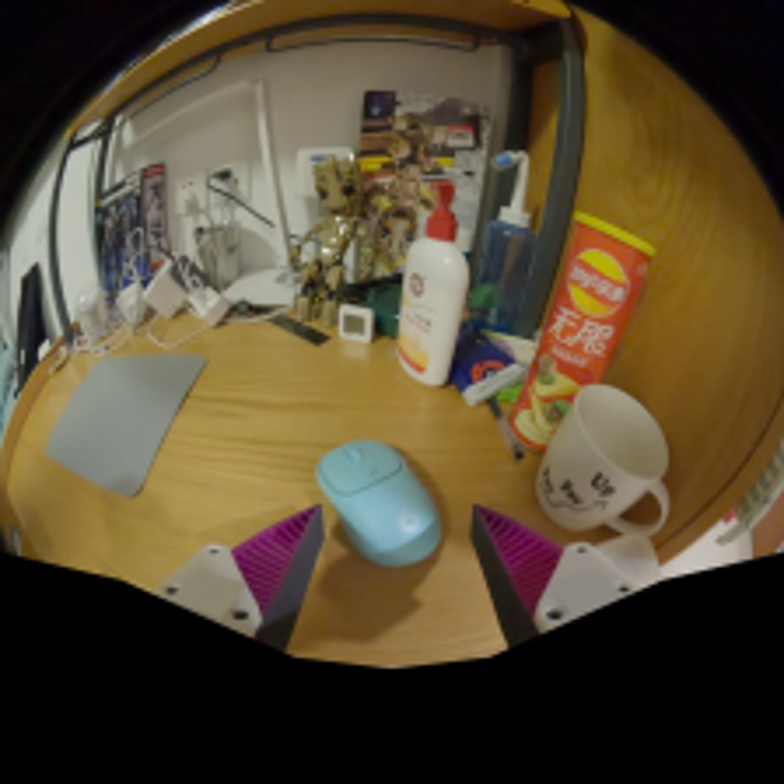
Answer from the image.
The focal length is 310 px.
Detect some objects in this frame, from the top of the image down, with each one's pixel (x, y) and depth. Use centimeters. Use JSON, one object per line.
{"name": "Groot figurine", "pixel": [337, 180], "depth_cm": 33.0}
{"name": "white pump bottle", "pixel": [435, 274], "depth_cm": 24.9}
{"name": "white power adapter", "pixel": [162, 292], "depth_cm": 38.0}
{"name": "red chip canister", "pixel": [596, 299], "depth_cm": 16.9}
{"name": "white power adapter", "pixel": [208, 302], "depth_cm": 37.7}
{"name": "black pen", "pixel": [505, 428], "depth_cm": 28.3}
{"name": "white mug", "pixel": [607, 449], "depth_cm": 22.1}
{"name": "light blue computer mouse", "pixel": [383, 509], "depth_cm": 18.6}

